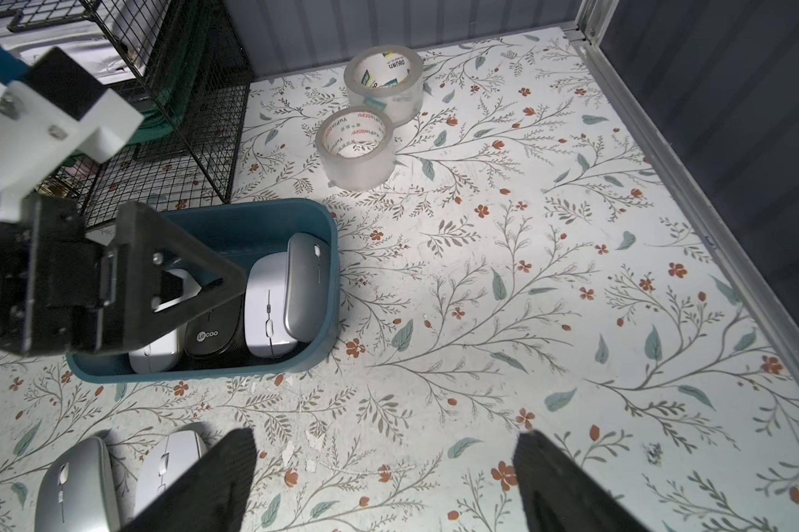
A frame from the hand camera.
how far is the hand from the grey mouse at x=74, y=496 at the finger tips
(Unit: inches) Digits only.
=> 13.1
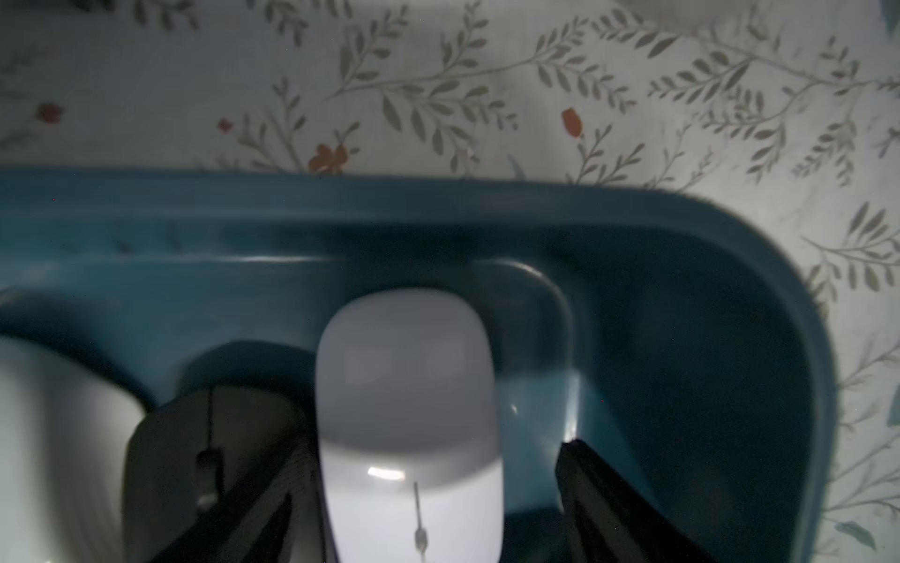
how far is the hand from the black mouse at x=195, y=428 at the finger tips
(Unit: inches) Digits only.
=> 2.8
